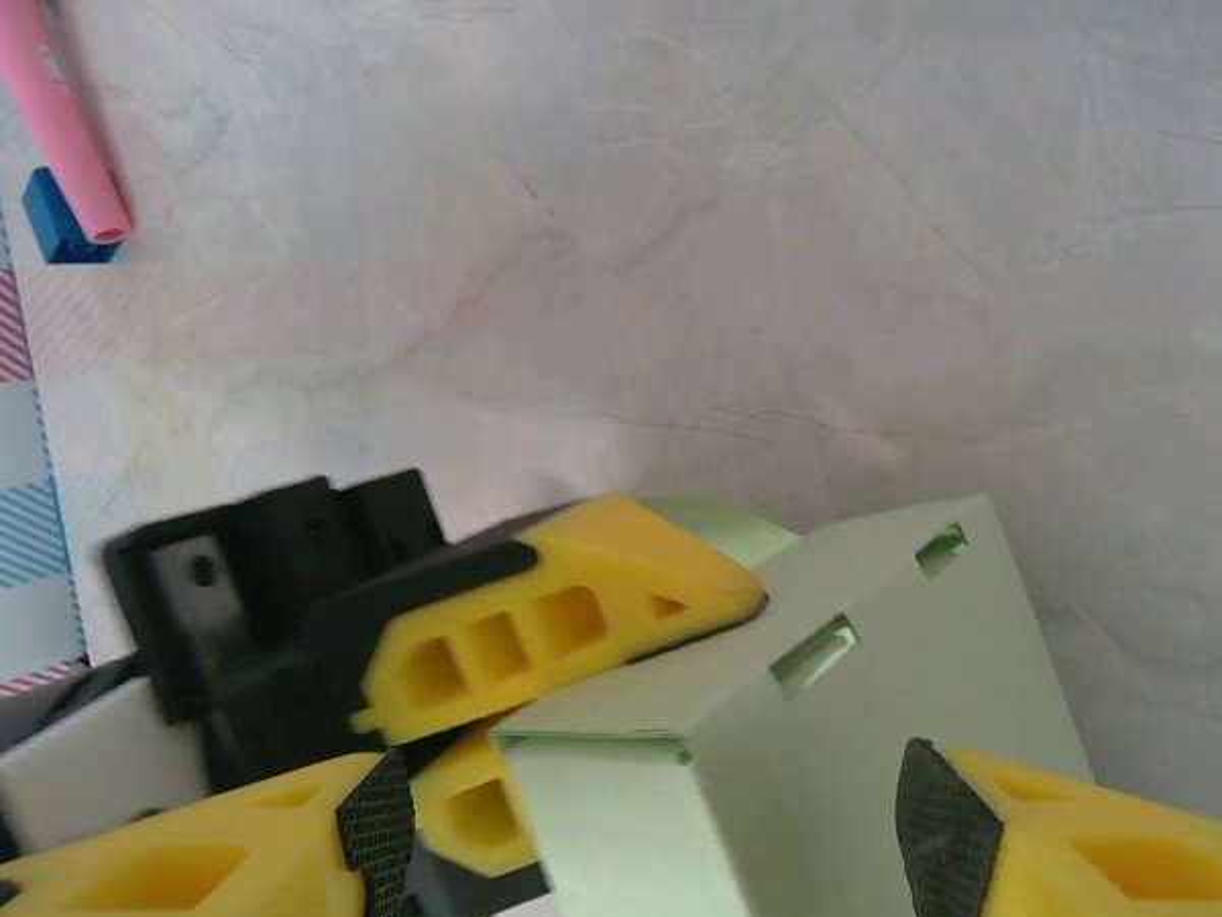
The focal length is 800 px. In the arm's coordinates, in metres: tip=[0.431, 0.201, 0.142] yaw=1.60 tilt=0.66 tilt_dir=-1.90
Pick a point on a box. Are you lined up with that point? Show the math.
Box: pixel (707, 785)
Spot straight below the gripper: (661, 788)
Offset right in the image ~ 0.006 m
Offset up in the image ~ 0.003 m
Image right, in the arm's axes = (cos(yaw), sin(yaw)) = (cos(1.60), sin(1.60)) = (-0.029, 1.000)
Image up, in the arm's axes = (-sin(yaw), cos(yaw)) = (-1.000, -0.029)
Move = offset right * image right + offset up * image up = 0.006 * (-0.029, 1.000) + 0.003 * (-1.000, -0.029) = (-0.003, 0.006) m
New position = tip + move = (0.431, 0.201) + (-0.003, 0.006) = (0.428, 0.207) m
Length of the move = sqrt((-0.003)**2 + 0.006**2) = 0.007 m
Lined up (within 0.02 m)? 0.007 < 0.02, so yes
